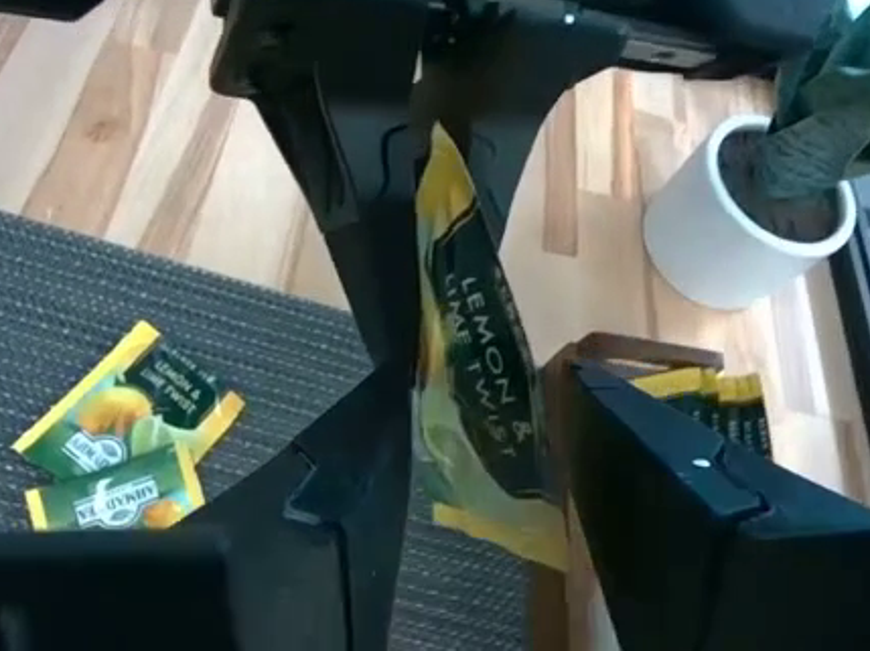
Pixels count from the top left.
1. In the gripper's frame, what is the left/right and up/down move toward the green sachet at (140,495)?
Left: 13.8 centimetres, down: 13.1 centimetres.
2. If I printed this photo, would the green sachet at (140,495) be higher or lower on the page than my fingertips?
Lower.
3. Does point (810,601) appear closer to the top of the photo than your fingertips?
No.
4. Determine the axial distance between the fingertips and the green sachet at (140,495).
13.7 centimetres.
